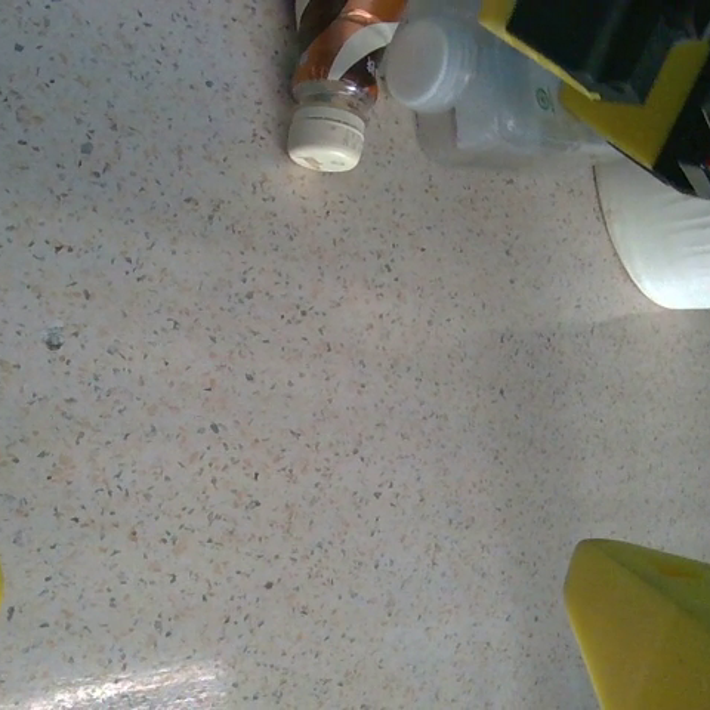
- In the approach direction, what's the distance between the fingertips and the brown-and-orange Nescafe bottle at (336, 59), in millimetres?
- Close to 195 millimetres.
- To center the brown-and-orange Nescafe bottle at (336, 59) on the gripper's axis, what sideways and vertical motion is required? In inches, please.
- Move the gripper 0.8 inches to the right and 2.9 inches up.
